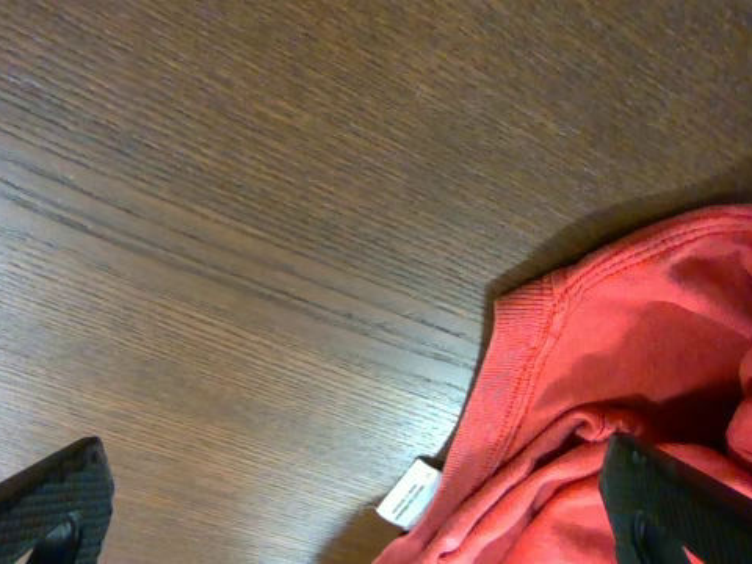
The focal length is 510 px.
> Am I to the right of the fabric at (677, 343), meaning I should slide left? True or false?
false
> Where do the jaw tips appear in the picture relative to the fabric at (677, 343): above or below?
below
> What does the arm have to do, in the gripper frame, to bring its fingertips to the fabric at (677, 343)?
11.5 centimetres to the right / 2.7 centimetres down / 8.4 centimetres forward
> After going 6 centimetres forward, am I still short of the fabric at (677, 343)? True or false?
true
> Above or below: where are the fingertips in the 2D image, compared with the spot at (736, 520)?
above
